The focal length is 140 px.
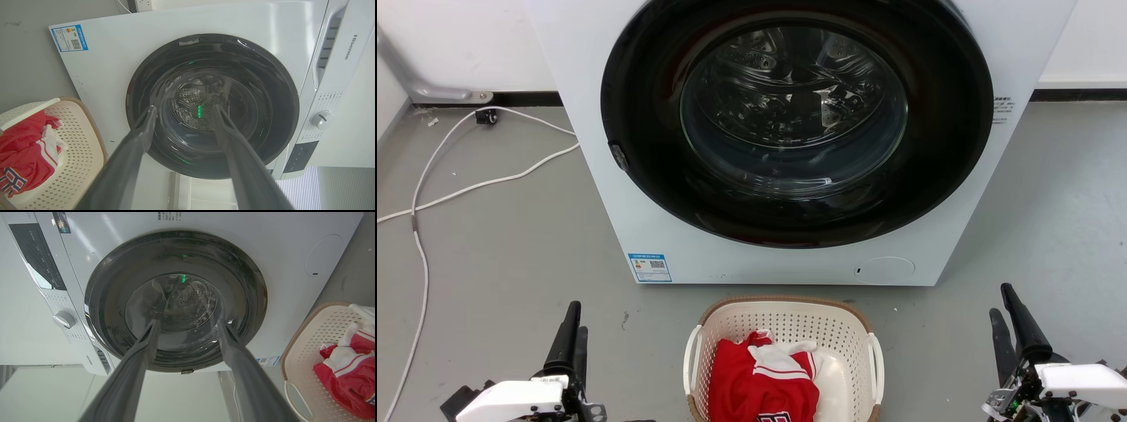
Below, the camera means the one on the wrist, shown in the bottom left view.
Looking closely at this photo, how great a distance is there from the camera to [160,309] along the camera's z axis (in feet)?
1.534

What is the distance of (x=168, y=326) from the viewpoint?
0.499 metres

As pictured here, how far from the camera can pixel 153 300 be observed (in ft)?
1.436

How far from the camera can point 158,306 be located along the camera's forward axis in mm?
458

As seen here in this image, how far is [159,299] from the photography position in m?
0.443

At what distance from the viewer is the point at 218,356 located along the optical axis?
1.601 feet

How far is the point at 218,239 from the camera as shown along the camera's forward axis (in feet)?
0.998

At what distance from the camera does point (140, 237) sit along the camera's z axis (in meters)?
0.279
